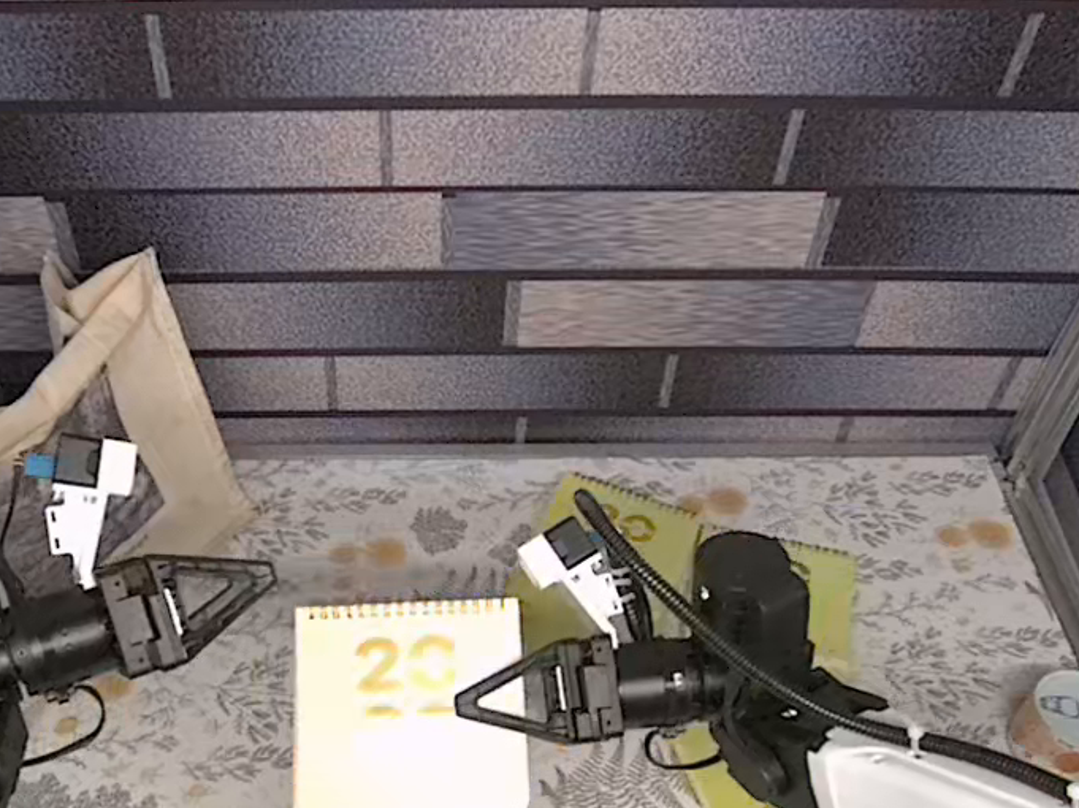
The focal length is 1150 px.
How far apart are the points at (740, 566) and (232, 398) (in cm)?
69.0
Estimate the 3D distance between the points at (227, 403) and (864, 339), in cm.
66.7
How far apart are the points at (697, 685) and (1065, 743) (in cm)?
42.6
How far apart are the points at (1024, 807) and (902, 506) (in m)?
0.70
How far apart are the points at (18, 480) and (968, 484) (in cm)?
97.6
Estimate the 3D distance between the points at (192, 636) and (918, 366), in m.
0.89
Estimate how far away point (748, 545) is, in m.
0.70
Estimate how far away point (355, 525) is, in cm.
117.4
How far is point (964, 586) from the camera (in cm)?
112.7
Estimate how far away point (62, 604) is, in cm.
66.7
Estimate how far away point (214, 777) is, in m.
1.00
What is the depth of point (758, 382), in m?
1.23
